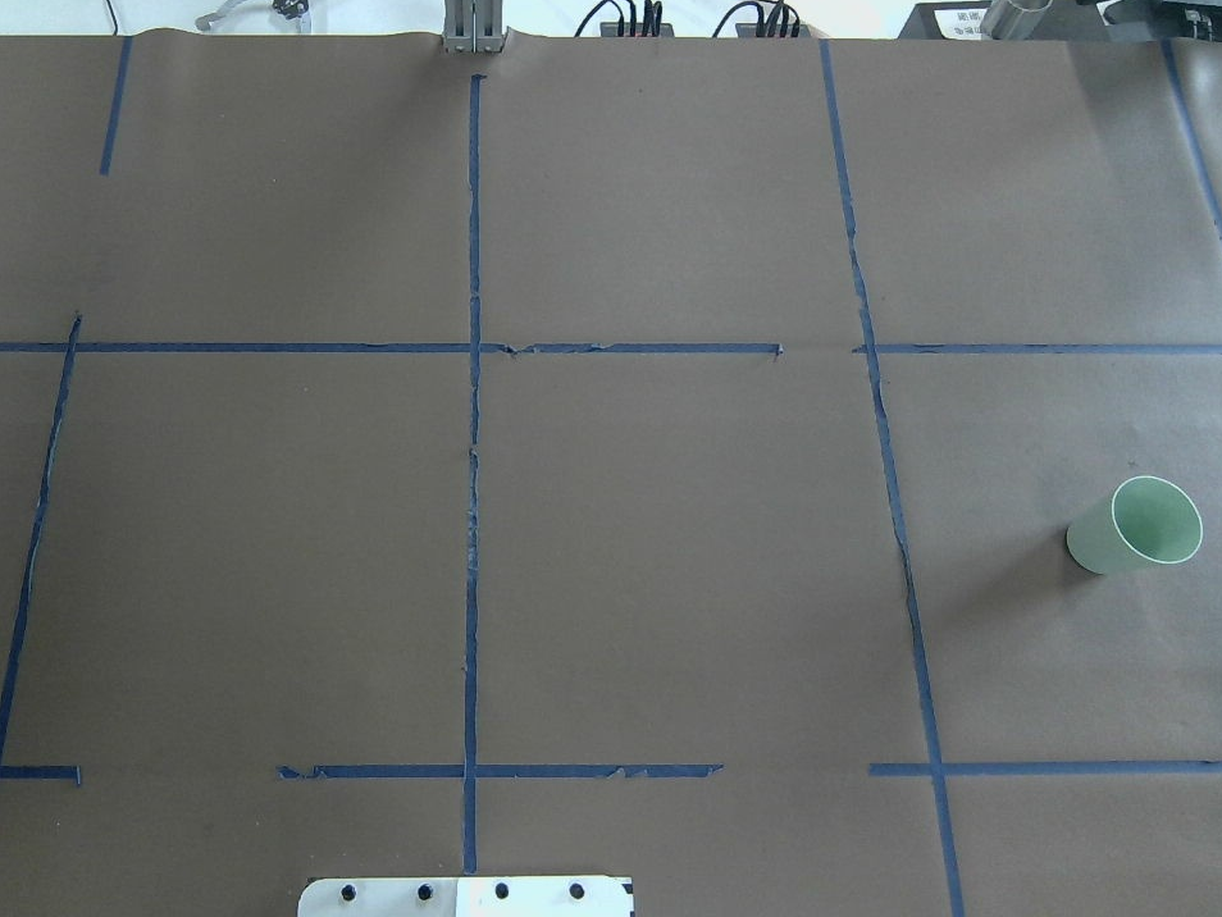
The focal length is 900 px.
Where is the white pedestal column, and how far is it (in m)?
(397, 895), 0.708 m
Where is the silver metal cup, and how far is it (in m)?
(1008, 17), 1.075 m
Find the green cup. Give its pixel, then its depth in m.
(1150, 519), 0.797 m
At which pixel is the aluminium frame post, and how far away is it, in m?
(472, 23), 0.991 m
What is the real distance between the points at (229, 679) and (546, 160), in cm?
62.5
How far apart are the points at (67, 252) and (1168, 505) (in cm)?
107.4
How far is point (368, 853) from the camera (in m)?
0.735
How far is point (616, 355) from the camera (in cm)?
89.5
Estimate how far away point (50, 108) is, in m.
0.995
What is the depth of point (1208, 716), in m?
0.784
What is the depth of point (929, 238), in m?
0.944
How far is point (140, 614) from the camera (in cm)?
80.0
